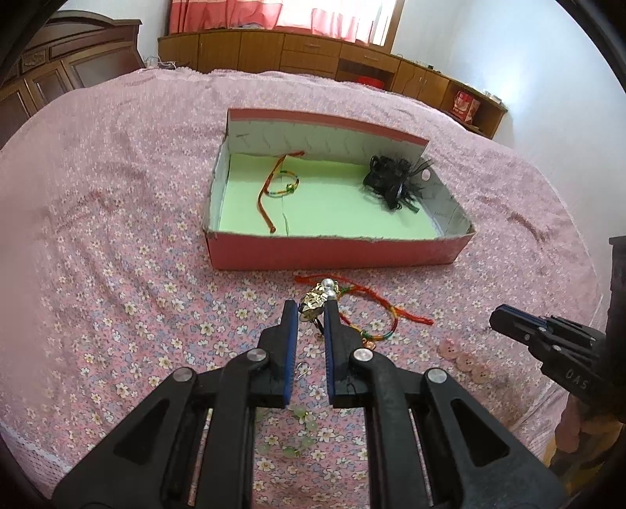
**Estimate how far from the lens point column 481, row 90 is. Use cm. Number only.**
155.8

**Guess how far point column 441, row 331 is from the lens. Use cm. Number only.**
19.3

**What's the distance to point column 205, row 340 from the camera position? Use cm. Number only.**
16.1

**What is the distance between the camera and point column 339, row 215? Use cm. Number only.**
26.8

